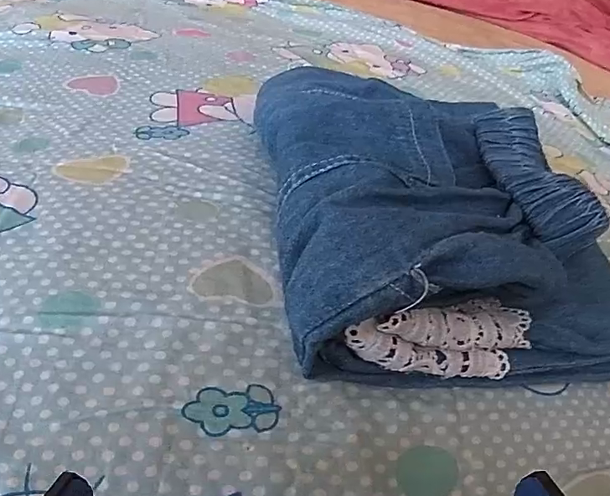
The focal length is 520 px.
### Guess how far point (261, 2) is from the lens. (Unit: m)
It's roughly 0.522 m from the lens.

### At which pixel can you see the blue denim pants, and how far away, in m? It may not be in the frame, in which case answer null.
(436, 241), 0.149 m

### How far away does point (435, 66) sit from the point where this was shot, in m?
I'd say 0.462 m.

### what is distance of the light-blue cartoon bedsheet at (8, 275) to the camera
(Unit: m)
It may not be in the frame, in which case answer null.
Around 0.176 m.

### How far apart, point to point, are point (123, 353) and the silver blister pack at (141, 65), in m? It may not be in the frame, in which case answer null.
null

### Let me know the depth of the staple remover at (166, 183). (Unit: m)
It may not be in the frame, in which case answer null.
null

